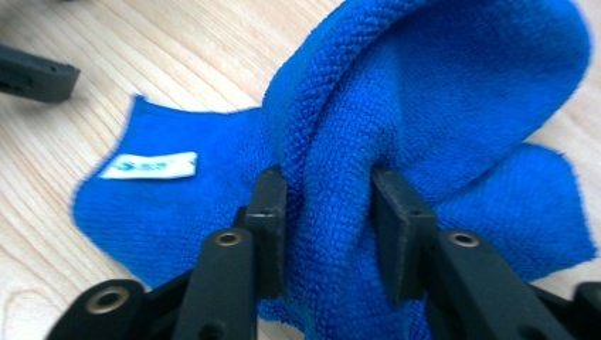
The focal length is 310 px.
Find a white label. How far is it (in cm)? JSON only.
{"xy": [150, 166], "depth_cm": 13.6}
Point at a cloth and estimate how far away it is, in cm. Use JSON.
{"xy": [425, 91], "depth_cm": 10.3}
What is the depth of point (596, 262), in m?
0.122
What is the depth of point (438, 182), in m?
0.106
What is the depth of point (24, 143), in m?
0.156
